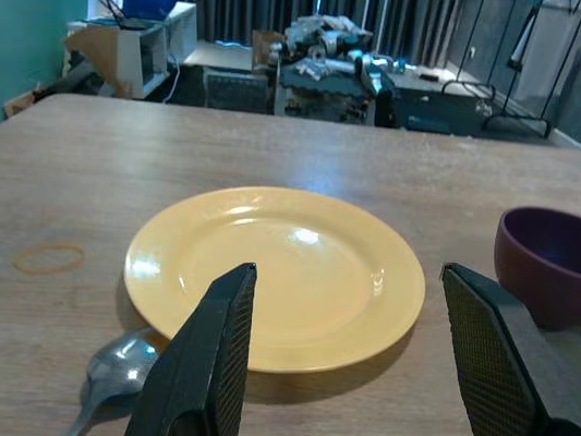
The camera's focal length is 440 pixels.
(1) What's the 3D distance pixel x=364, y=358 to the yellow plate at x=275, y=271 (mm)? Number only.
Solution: 97
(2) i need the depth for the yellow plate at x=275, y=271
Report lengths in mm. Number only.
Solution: 314
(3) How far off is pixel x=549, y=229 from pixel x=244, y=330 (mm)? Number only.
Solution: 305
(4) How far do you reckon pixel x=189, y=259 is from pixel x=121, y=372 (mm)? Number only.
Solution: 98
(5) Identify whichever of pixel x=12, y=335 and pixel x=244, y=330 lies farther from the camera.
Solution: pixel x=12, y=335
